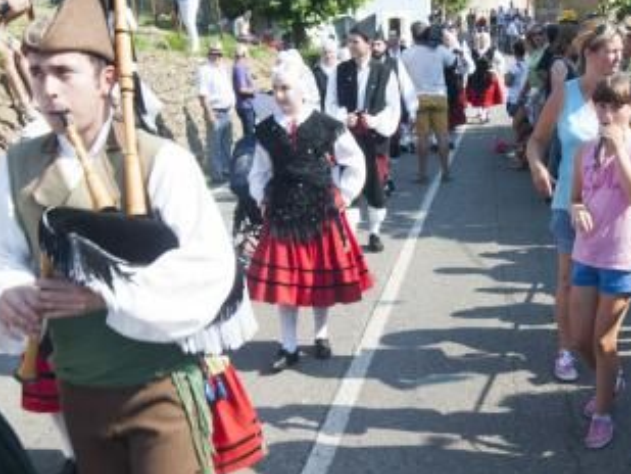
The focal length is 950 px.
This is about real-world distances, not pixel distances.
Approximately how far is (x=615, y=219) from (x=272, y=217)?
7.73ft

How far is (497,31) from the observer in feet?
121

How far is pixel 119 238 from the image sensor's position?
2.50 metres

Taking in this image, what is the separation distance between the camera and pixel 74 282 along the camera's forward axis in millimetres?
2553

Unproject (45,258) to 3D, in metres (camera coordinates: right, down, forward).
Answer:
(-0.69, 0.07, 2.60)

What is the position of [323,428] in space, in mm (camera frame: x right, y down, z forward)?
(58, 1046, 5140)

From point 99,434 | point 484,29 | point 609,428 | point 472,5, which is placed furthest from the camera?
point 472,5

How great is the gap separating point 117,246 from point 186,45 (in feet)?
55.6

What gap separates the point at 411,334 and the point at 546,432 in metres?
1.96

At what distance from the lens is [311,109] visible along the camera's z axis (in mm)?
6159

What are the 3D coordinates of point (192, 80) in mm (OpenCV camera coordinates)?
(-2038, -2674, 17460)

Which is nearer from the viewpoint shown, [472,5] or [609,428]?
[609,428]

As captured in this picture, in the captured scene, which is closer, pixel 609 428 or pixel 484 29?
pixel 609 428

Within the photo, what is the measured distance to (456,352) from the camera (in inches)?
245

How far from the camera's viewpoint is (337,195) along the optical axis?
6055 millimetres

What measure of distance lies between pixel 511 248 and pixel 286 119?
3.82m

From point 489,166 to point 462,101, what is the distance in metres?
3.63

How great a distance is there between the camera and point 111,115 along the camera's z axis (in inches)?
110

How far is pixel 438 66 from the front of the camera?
13075 millimetres

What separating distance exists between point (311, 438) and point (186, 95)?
12702 mm

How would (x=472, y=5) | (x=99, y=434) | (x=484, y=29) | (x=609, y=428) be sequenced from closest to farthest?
(x=99, y=434) → (x=609, y=428) → (x=484, y=29) → (x=472, y=5)

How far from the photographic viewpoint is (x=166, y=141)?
2801mm

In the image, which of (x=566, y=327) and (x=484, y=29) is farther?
(x=484, y=29)
